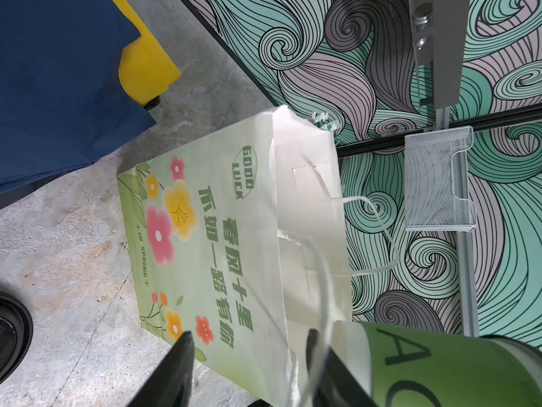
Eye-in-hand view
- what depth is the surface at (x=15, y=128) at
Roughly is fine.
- The depth at the surface at (x=15, y=128) is 0.17 m.
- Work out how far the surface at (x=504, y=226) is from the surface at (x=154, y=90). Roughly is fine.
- The distance from the surface at (x=504, y=226) to the surface at (x=154, y=90) is 0.88 m.
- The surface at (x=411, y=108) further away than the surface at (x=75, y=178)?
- yes
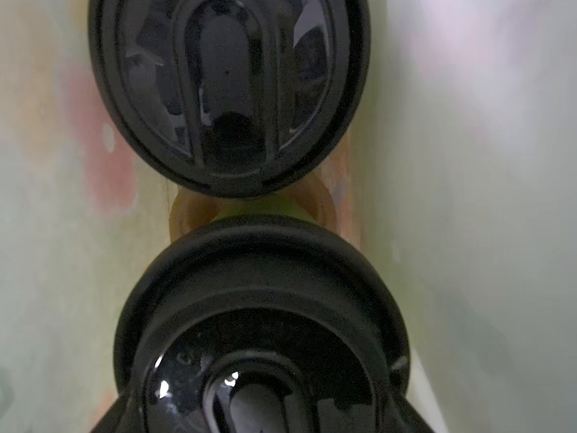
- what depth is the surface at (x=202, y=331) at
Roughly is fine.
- The depth at the surface at (x=202, y=331) is 0.07 m.
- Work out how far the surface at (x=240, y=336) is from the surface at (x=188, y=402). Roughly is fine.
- The distance from the surface at (x=240, y=336) to the surface at (x=188, y=402) is 0.02 m.
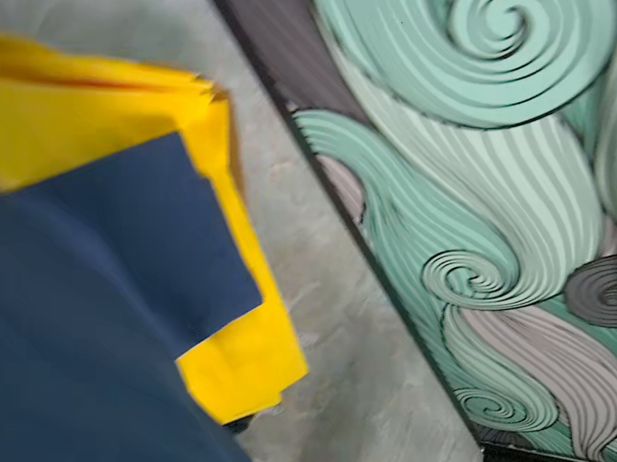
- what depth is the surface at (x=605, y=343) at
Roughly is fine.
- The depth at the surface at (x=605, y=343) is 0.61 m.
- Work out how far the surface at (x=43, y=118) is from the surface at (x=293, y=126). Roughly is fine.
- The distance from the surface at (x=43, y=118) to the surface at (x=293, y=126) is 0.28 m.
